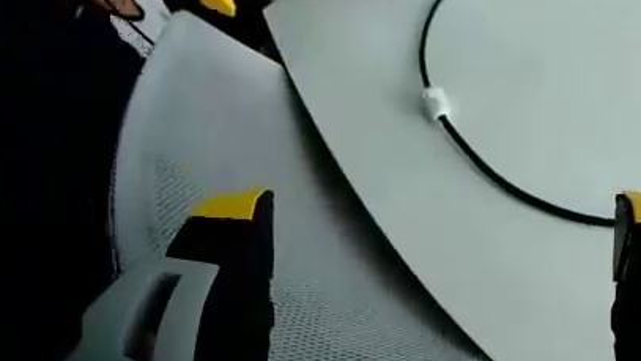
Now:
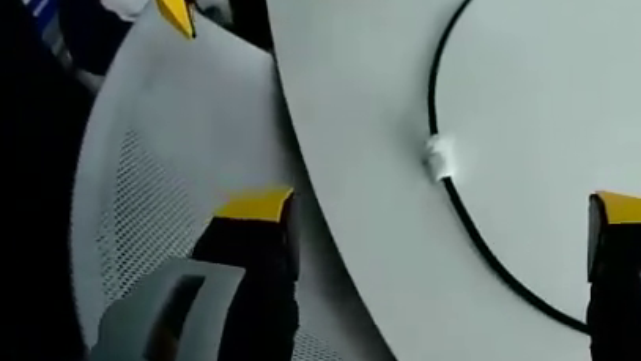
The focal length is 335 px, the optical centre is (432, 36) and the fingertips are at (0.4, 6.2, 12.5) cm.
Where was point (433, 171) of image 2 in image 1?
[430, 114]
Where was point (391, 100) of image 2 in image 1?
[387, 74]
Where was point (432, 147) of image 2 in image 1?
[427, 95]
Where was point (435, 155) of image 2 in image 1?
[430, 100]
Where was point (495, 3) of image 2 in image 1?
out of view
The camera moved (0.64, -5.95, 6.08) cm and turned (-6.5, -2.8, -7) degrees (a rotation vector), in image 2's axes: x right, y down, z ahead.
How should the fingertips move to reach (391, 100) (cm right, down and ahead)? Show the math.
Match in image 1: (387, 74)
Lens distortion: small
Without the rotation = (387, 74) rotated by (6.5, 2.8, 7) degrees = (402, 31)
Shift in y = 31 - 100 = -69 px
Pixels from centre = 31 - 36 = -5 px
Depth = (focal length · move down - pixels from centre · move ahead) / shift = (335 · (-5.95) - (-5) · 6.08) / (-69) = (-1993.25 - (-30.4)) / (-69) = -1962.85 / (-69) = 28.4 cm
Right of the camera = (x - centre x) · depth / focal length = (391 - 432) · 28.4 / 335 = -3.5 cm
Down from the camera = (y - centre y) · depth / focal length = (100 - 36) · 28.4 / 335 = 5.4 cm
Offset = (right, down, depth) - fingertips = (-3.5, 5.4, 28.4) - (0.4, 6.2, 12.5) = (-3.9, -0.8, 15.9) cm
Between the fingers? no
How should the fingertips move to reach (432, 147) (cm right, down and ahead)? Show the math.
Match in image 1: (427, 95)
Lens distortion: small
Without the rotation = (427, 95) rotated by (6.5, 2.8, 7) degrees = (439, 56)
Shift in y = 56 - 147 = -91 px
Pixels from centre = 56 - 36 = 20 px
Depth = (focal length · move down - pixels from centre · move ahead) / shift = (335 · (-5.95) - 20 · 6.08) / (-91) = (-1993.25 - 121.6) / (-91) = -2114.85 / (-91) = 23.2 cm
Right of the camera ≈ 0.0 cm
Down from the camera ≈ 8.0 cm
Offset = (right, down, depth) - fingertips = (0.0, 8.0, 23.2) - (0.4, 6.2, 12.5) = (-0.4, 1.8, 10.7) cm
Between the fingers? no
